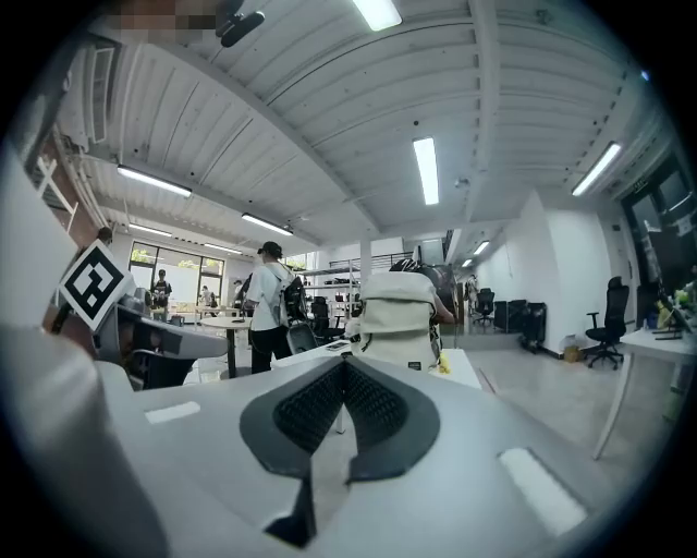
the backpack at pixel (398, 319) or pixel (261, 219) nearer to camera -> the backpack at pixel (398, 319)
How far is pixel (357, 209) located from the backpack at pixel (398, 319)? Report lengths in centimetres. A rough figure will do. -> 275 cm
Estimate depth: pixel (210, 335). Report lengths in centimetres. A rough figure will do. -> 14 cm
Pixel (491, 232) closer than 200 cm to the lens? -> no
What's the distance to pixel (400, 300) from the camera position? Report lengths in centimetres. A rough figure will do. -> 59 cm
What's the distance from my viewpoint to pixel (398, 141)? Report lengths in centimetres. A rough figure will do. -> 159 cm
